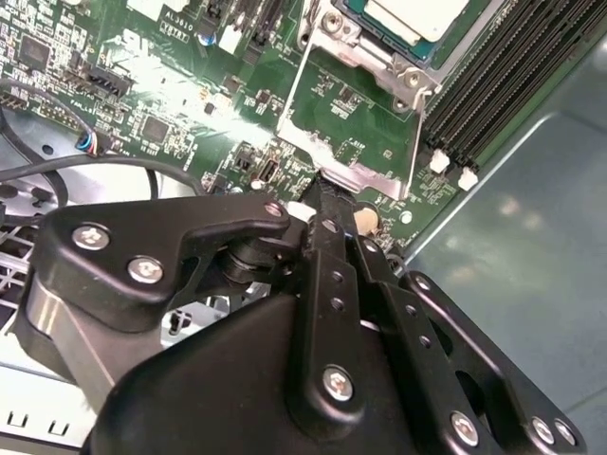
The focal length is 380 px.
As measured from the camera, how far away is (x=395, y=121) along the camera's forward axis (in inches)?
7.58

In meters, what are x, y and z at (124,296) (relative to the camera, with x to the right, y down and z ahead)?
(-0.030, 0.012, 0.064)

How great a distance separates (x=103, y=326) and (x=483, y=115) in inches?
7.57

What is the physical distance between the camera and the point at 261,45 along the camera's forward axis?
0.156 m

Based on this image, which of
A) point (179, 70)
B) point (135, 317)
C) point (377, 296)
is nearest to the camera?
point (135, 317)

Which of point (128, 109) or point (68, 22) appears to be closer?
point (68, 22)

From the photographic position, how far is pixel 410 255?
0.775ft

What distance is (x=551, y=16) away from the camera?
16.7cm

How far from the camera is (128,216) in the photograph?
0.263 ft

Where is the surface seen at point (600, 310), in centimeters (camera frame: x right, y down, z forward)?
(10.4, 3.0, 13.0)

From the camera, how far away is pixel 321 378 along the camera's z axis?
2.44 inches

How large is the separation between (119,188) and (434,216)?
0.188 metres

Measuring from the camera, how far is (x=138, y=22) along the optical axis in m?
0.161

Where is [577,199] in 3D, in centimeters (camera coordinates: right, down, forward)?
(11.5, -1.1, 15.6)

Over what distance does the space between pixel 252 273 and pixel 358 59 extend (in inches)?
4.54

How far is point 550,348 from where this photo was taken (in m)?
0.137

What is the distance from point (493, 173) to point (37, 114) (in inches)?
9.27

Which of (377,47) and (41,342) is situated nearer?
(41,342)

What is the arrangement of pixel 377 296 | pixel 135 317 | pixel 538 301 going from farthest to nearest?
1. pixel 538 301
2. pixel 377 296
3. pixel 135 317

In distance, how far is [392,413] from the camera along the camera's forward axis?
0.070 meters

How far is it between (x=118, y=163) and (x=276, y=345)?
0.157 m

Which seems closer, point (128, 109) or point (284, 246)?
point (284, 246)

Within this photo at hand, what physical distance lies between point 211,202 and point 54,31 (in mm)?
129
